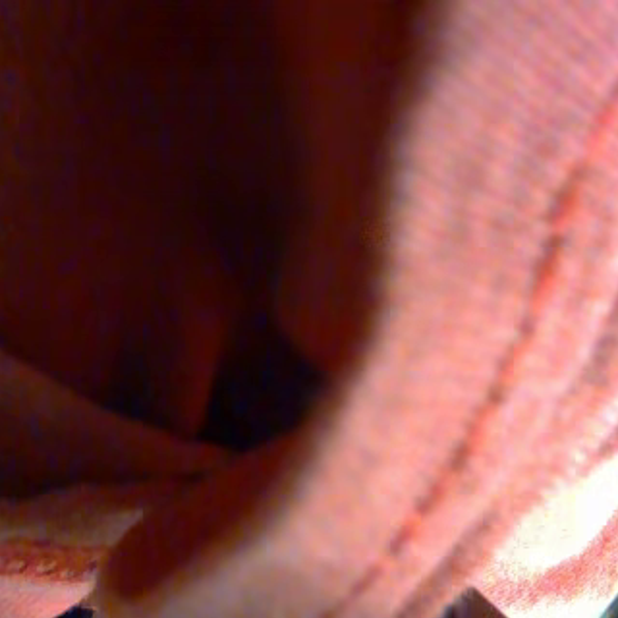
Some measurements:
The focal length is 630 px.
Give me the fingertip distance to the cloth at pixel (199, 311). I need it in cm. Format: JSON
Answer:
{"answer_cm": 4.3}
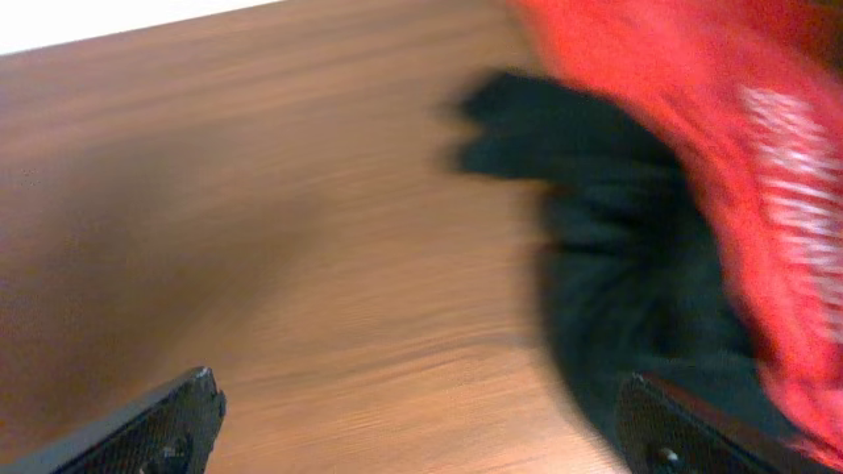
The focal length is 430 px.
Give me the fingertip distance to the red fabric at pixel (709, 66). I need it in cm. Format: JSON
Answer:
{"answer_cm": 45.0}
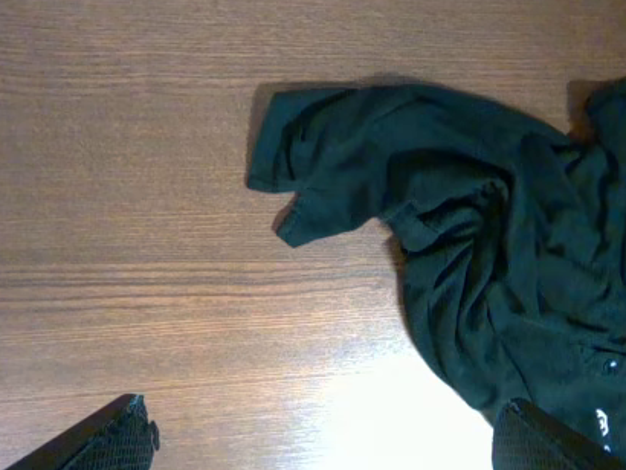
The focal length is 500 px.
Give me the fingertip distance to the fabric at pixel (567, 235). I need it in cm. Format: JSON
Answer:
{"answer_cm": 42.5}
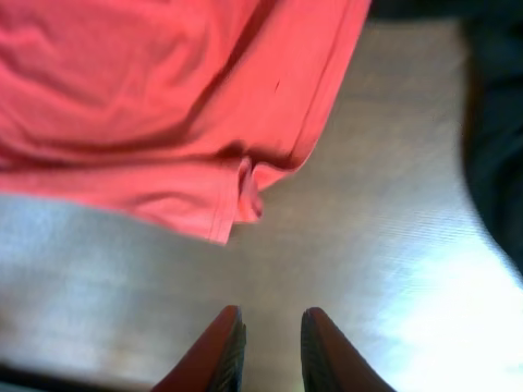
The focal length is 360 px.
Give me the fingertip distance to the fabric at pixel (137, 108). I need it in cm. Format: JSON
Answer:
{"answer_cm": 24.0}
